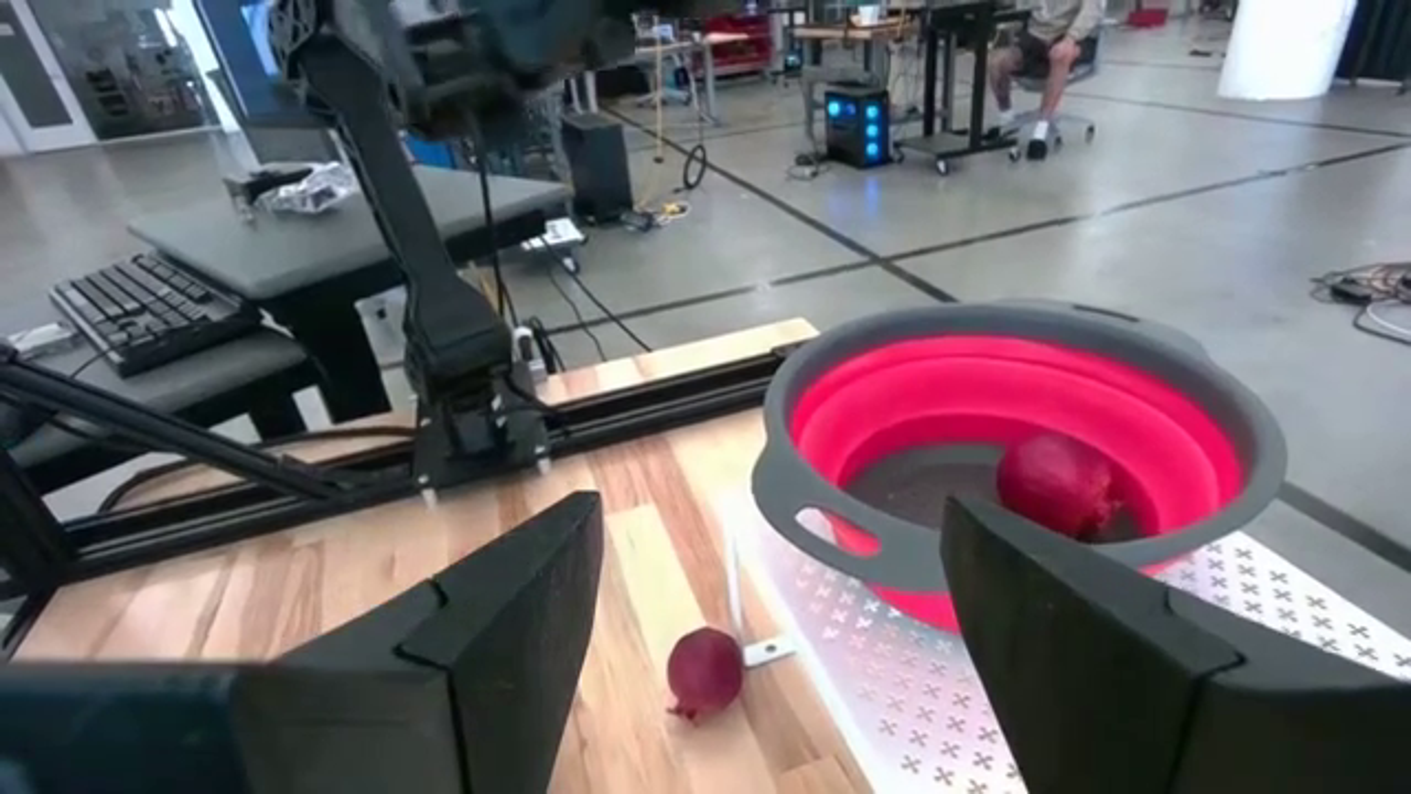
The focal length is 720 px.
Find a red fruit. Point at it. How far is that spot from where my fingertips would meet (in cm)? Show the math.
Where the fingertips would meet: pixel (774, 519), depth ≈ 10.9 cm
Red fruit: pixel (708, 658), depth ≈ 42.6 cm
Ahead = object depth - fingertip depth = 42.6 - 10.9 = 31.7 cm
Right of the fingertips ≈ -0.8 cm
Down from the fingertips ≈ 13.8 cm
Distance = √(ahead² + right² + down²) = √(31.7² + (-0.8)² + 13.8²) = 34.6 cm
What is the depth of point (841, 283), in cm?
317.1
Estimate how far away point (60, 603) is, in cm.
59.0
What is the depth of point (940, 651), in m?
0.30
